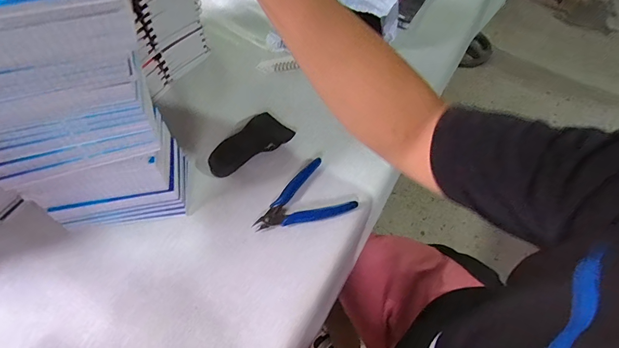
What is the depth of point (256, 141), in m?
0.474
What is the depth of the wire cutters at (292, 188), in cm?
44.3
